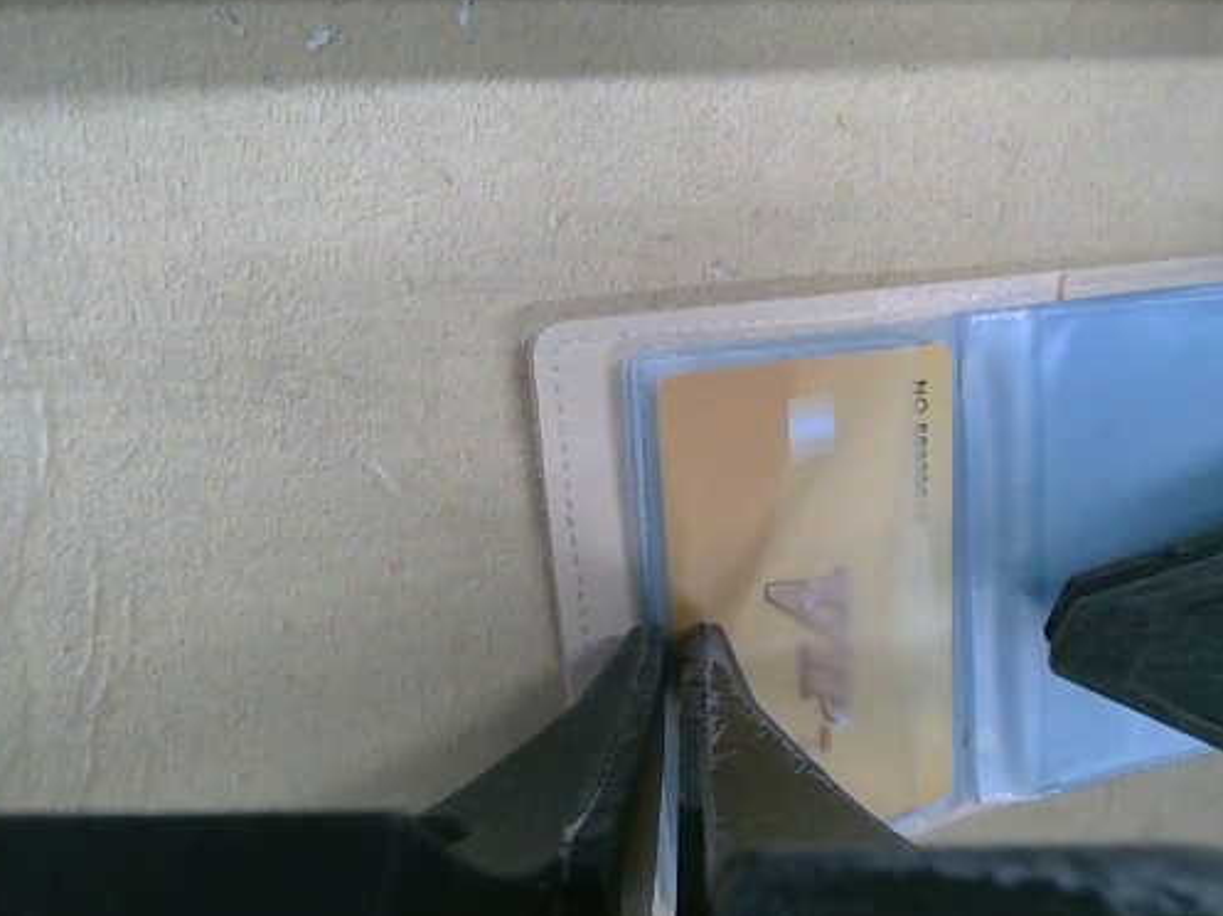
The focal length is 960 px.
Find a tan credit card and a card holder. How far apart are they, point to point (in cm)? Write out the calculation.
Tan credit card: at (805, 466), depth: about 15.8 cm
Card holder: at (1118, 422), depth: about 17.9 cm
Difference in the image plane: about 6.1 cm
Depth difference = 17.9 - 15.8 = 2.1 cm
Straight-line distance = sqrt(difference in the image plane^2 + depth difference^2) = sqrt(6.1^2 + 2.1^2) = 6.5 cm
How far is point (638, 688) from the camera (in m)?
0.113
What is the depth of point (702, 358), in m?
0.152
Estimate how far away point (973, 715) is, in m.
0.179
